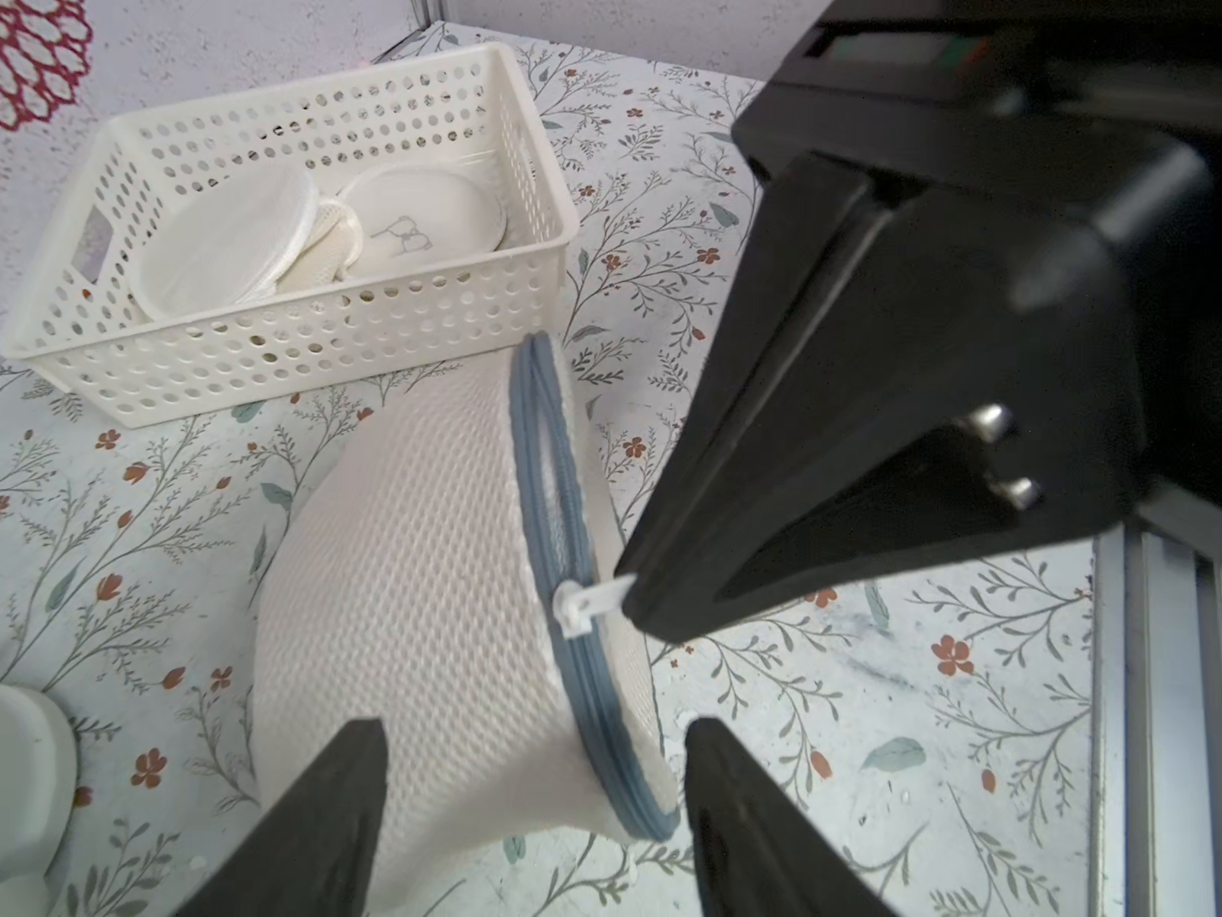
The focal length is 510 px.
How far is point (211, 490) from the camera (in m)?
0.323
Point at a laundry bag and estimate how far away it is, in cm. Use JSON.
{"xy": [457, 517], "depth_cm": 12.9}
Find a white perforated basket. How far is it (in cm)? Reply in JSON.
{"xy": [447, 106], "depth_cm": 46.4}
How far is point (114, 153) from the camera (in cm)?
40.9
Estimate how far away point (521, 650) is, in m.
0.110
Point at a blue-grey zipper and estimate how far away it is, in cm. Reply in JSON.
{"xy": [559, 545], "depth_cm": 11.7}
